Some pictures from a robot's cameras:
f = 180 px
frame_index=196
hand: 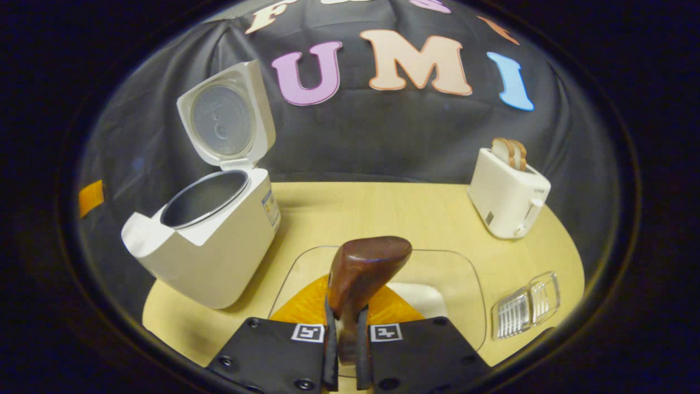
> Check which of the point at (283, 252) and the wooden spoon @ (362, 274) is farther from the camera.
point at (283, 252)
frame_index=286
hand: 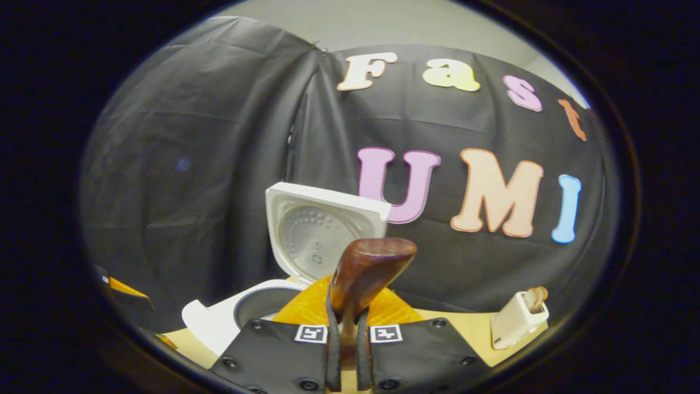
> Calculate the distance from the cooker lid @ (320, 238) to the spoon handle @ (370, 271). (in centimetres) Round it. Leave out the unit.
23
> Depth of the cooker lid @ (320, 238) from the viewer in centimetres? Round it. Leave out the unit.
29
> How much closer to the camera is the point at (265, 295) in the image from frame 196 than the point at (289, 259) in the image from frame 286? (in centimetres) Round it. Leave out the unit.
10
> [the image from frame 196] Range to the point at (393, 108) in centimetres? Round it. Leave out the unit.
52
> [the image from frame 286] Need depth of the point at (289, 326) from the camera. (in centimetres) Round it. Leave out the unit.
6
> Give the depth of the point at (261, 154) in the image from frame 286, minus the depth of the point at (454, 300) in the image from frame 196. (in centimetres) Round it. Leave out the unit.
44
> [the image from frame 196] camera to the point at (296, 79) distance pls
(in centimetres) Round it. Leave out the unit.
50
